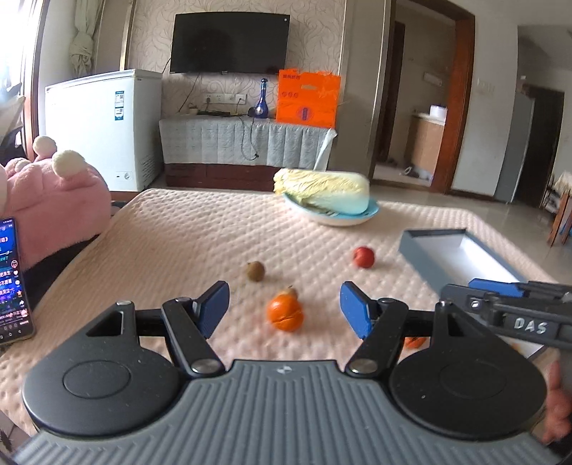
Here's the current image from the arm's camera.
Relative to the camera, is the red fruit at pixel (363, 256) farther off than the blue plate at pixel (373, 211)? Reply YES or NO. NO
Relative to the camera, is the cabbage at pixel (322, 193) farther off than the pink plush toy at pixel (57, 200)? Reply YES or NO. YES
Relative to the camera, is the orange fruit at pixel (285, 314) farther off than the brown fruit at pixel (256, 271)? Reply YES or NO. NO
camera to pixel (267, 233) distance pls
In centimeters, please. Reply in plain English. The distance from the camera to pixel (267, 233) is 46.2 cm.
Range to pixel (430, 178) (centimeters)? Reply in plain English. Pixel (430, 178) is at a depth of 289.2 cm.
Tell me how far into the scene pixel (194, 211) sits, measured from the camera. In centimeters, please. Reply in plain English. The depth of pixel (194, 211) is 50.1 cm.
